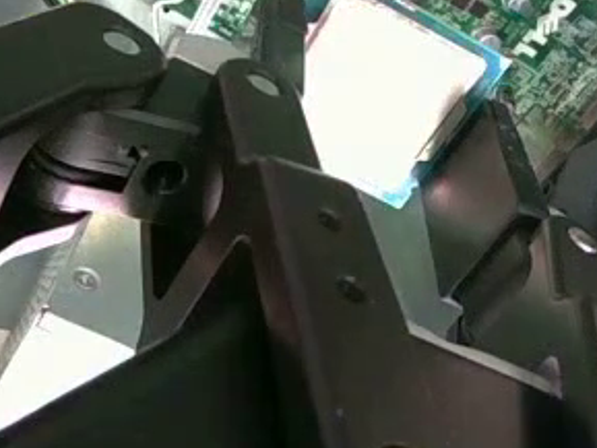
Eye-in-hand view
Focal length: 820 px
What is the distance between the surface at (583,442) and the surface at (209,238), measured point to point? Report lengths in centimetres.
4.6 centimetres.
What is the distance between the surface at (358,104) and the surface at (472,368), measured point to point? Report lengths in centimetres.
7.1 centimetres.
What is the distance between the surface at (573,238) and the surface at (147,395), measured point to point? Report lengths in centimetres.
7.6 centimetres.
